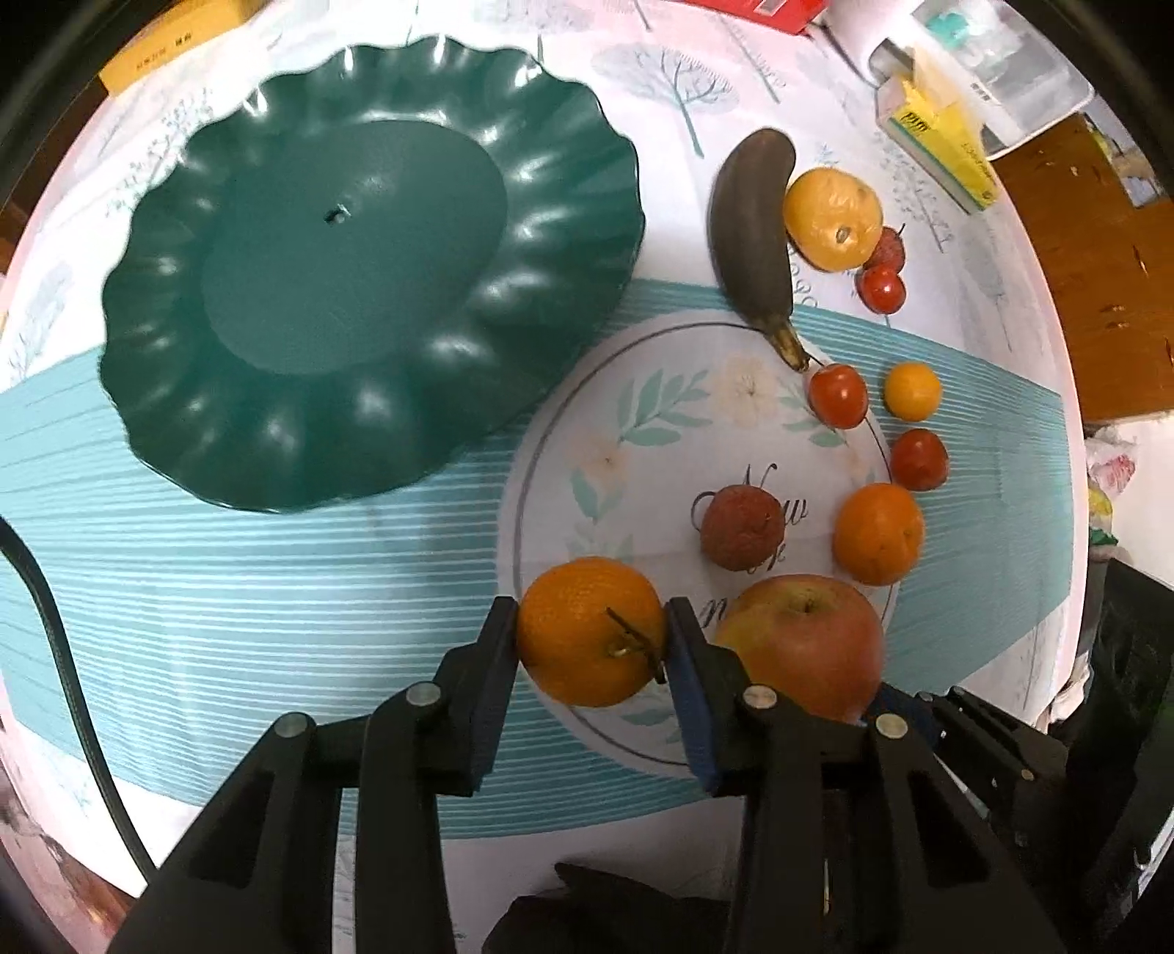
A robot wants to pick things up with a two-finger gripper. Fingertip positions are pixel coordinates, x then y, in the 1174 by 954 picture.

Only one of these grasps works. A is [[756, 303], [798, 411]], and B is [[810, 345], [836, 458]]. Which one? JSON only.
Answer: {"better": "B", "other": "slips"}

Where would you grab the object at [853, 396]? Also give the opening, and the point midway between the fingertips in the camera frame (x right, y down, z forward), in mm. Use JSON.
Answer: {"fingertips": [[807, 349], [843, 454]], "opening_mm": 51, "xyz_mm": [110, -44, 182]}

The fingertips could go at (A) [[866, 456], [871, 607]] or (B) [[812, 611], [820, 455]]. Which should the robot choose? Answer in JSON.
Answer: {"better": "A", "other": "misses"}

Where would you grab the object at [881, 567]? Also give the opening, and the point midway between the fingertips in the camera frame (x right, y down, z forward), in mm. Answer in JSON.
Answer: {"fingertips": [[857, 606], [863, 462]], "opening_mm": 68, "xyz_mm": [129, 17, 180]}

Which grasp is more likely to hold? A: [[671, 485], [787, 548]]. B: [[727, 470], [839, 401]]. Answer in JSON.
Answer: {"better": "A", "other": "finger_hits_object"}

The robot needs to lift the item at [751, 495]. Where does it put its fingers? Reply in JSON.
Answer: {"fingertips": [[723, 597], [729, 459]]}

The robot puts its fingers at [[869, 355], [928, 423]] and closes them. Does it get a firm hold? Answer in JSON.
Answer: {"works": true}

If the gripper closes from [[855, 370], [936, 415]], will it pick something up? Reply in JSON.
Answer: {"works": true}

